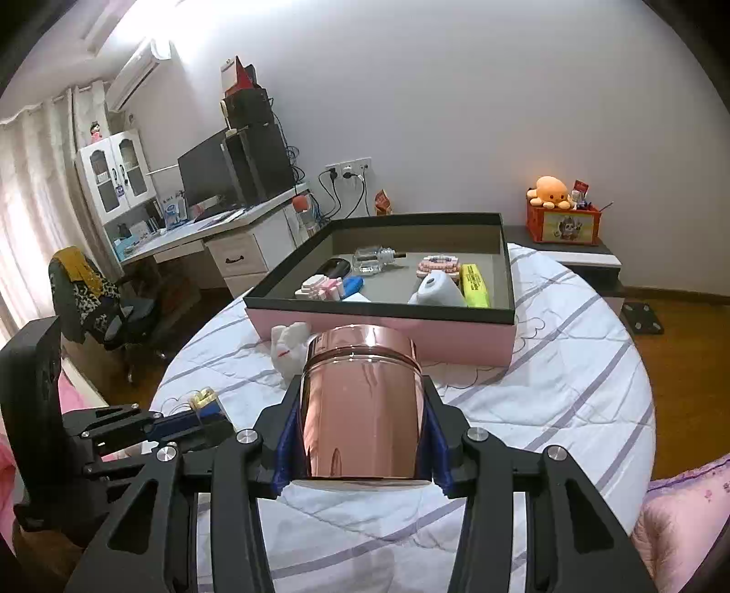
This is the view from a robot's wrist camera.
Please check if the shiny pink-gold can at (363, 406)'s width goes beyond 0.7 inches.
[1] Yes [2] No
[1]
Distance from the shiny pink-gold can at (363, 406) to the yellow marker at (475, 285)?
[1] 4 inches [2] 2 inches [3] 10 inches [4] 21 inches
[3]
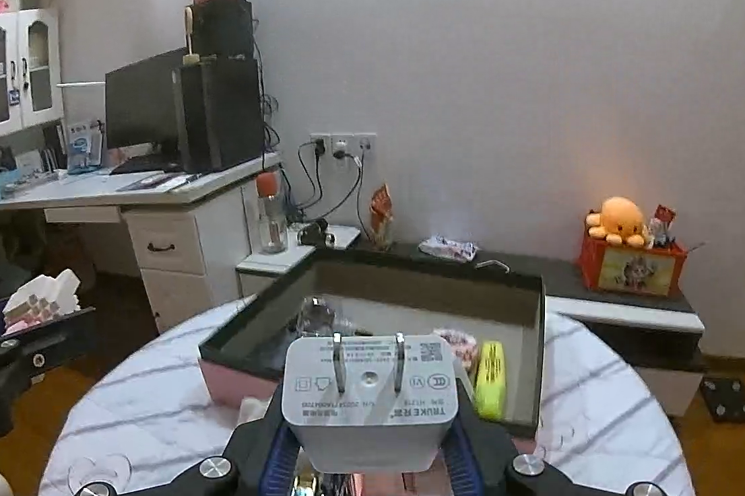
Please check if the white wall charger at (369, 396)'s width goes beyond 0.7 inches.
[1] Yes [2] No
[1]
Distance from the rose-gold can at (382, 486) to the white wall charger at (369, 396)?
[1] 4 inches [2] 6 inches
[2]
